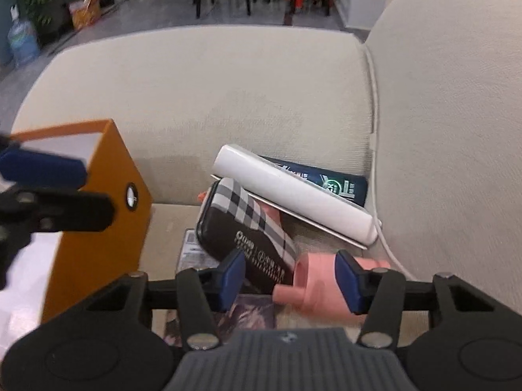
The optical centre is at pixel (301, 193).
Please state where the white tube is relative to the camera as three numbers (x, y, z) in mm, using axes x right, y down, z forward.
(1, 8, 266)

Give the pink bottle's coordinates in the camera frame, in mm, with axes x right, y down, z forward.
(19, 73, 217)

